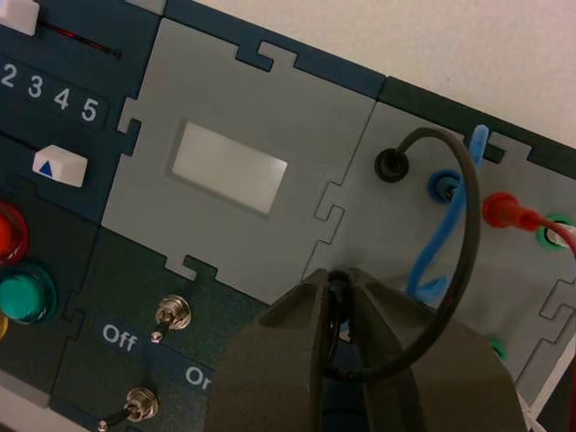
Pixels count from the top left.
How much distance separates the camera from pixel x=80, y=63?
Roughly 18.0 centimetres
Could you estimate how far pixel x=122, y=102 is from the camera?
Roughly 17.8 centimetres
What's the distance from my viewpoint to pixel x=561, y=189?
Roughly 14.0 centimetres
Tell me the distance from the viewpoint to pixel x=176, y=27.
Roughly 16.7 centimetres
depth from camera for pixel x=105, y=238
Roughly 19.0 centimetres
